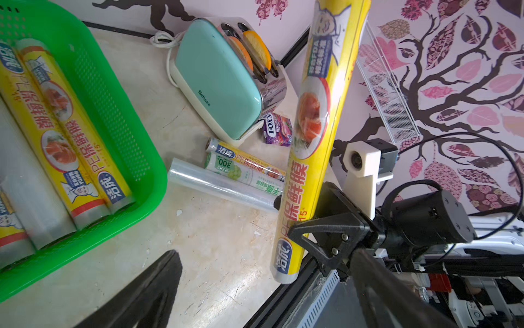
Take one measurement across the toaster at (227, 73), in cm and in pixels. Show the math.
Physical span ≈ 20.5 cm
Edge pixels: (190, 102), (255, 52)
Span in the image = √((255 - 190)² + (102 - 52)²) = 82 px
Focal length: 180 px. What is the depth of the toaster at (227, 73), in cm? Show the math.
Distance = focal length × physical span / span in the image = 180 × 20.5 / 82 = 45.0 cm
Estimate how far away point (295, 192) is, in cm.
18.6
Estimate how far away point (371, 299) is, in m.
0.079
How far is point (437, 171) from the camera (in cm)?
66.3
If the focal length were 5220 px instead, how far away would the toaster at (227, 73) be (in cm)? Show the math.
Distance = focal length × physical span / span in the image = 5220 × 20.5 / 82 = 1305.0 cm
